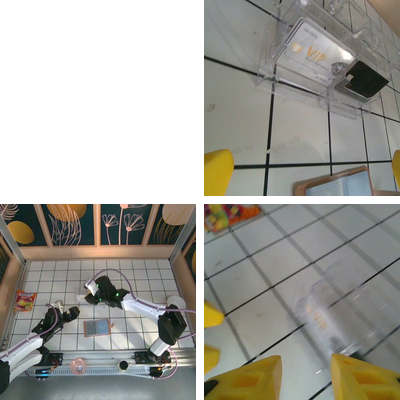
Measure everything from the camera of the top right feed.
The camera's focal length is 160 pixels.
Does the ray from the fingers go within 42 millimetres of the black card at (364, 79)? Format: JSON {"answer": false}
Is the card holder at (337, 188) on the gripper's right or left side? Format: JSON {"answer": "right"}
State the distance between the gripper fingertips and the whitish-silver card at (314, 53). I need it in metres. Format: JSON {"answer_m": 0.126}
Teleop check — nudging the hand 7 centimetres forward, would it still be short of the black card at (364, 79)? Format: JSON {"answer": true}
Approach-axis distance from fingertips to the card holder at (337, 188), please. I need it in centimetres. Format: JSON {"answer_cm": 7.0}
